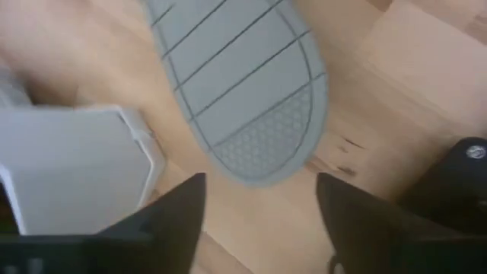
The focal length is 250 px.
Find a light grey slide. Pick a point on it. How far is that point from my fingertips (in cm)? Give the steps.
Where the fingertips would meet: pixel (265, 180), depth: about 10.9 cm
Light grey slide: pixel (240, 58), depth: about 15.8 cm
Ahead = object depth - fingertip depth = 15.8 - 10.9 = 4.9 cm
Right of the fingertips: about -1.1 cm
Down from the fingertips: about -7.0 cm
Total distance = sqrt(ahead^2 + right^2 + down^2) = sqrt(4.9^2 + (-1.1)^2 + (-7.0)^2) = 8.6 cm
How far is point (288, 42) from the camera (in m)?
0.146
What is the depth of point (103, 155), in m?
0.216
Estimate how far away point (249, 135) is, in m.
0.164
